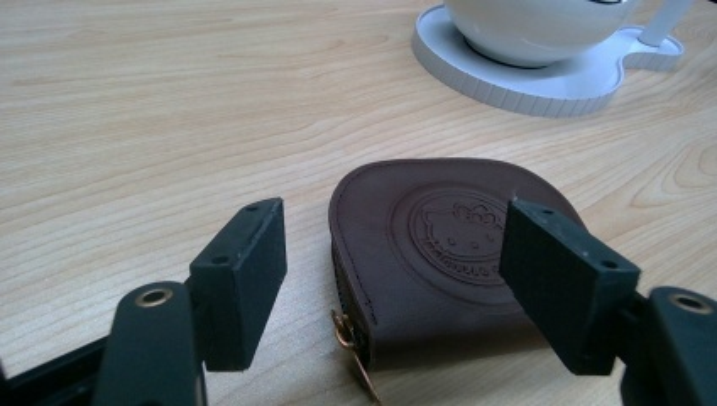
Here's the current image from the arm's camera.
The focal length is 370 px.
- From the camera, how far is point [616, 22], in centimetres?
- Approximately 23.3 cm
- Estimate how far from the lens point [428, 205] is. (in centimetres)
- Approximately 15.3 cm
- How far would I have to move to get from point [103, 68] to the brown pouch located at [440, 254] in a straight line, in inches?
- Approximately 9.7 in
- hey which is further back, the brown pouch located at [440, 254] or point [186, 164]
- Point [186, 164]
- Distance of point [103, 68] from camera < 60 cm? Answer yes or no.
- Yes
